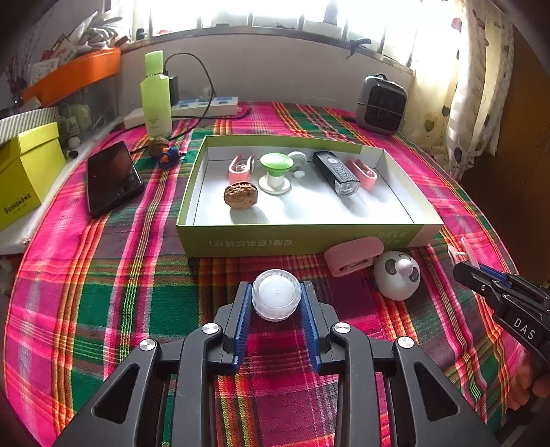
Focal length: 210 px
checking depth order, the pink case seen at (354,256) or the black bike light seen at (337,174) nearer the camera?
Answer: The pink case.
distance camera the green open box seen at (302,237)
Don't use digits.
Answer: Fifteen centimetres.
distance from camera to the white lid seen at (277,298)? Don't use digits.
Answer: Eleven centimetres.
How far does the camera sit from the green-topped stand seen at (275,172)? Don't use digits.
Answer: Twenty centimetres.
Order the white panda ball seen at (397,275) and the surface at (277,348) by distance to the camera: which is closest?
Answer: The surface at (277,348).
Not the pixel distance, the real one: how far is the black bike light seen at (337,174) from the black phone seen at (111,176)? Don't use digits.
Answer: Twenty-seven centimetres.
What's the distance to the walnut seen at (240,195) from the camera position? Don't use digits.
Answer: Seventeen centimetres.
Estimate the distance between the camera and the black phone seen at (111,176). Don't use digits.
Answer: Twenty centimetres.
